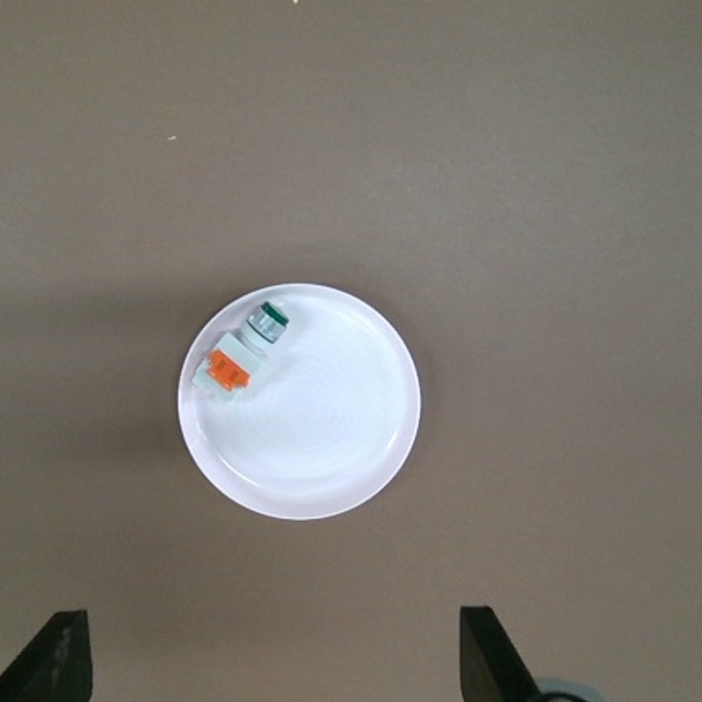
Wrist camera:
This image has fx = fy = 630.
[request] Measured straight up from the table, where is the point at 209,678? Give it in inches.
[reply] 0.0
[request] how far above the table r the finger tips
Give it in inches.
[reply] 13.1
